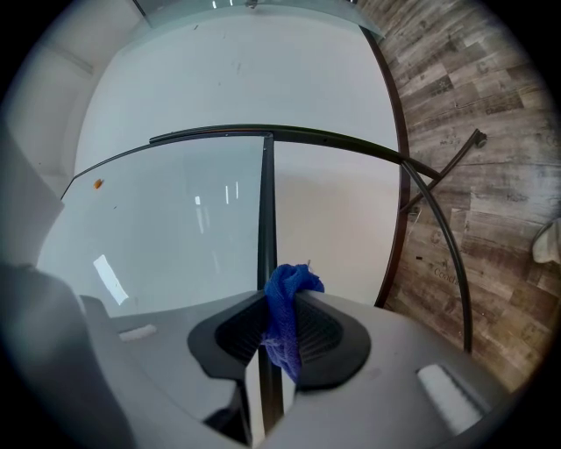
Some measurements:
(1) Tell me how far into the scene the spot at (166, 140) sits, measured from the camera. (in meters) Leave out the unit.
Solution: 0.245
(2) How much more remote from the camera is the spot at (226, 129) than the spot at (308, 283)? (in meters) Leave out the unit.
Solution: 0.152
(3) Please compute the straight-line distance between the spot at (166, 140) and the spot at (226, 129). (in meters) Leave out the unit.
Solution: 0.168
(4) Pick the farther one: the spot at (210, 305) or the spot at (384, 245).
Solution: spot at (384, 245)
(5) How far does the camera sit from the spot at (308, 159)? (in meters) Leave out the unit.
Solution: 0.513
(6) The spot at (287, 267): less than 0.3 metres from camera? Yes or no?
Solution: Yes.
